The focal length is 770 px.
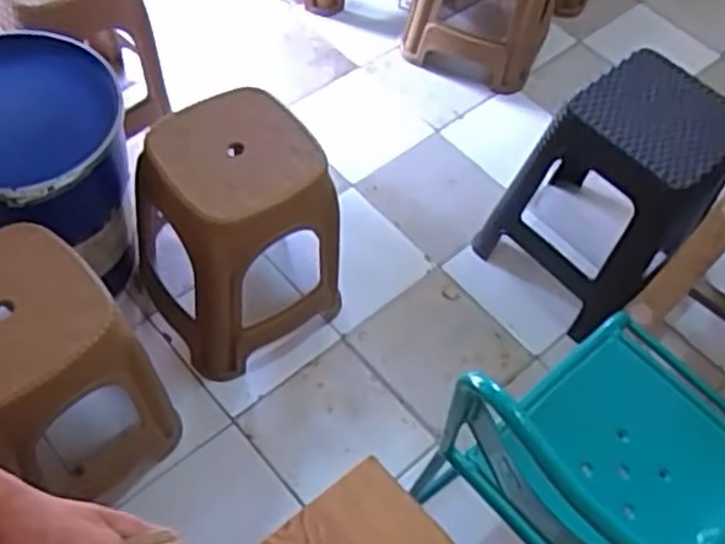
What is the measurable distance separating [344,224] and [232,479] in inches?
24.92

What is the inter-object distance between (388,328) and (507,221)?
350 mm

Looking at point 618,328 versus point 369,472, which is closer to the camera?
point 369,472

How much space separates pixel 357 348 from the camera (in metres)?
1.590

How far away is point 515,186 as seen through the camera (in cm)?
164.2

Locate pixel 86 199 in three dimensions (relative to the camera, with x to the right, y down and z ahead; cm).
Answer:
(-47.1, -12.3, 128.3)

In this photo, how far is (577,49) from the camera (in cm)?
215.5

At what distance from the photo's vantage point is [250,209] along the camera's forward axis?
1229 mm

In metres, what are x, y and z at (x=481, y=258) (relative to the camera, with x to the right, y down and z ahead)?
(0.267, -0.030, 1.761)

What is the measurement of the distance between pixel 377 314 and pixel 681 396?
66.6 cm

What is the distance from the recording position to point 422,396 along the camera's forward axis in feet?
5.230

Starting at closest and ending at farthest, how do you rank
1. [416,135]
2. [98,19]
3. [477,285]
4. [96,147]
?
1. [96,147]
2. [98,19]
3. [477,285]
4. [416,135]

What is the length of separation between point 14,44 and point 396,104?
0.973 m

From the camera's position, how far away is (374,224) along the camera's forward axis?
1.783 metres

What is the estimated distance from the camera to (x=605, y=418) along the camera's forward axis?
3.678ft

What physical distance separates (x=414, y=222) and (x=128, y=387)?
83.1 cm

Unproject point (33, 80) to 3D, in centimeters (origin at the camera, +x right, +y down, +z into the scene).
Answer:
(-58.1, -33.8, 132.3)

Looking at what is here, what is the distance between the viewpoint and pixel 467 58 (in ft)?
6.603

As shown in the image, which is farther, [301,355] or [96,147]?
[301,355]

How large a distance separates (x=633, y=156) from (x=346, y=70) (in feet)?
2.902

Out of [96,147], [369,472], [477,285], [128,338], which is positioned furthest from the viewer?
[477,285]

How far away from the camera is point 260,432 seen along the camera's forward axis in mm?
1473

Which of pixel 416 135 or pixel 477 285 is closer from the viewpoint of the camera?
pixel 477 285
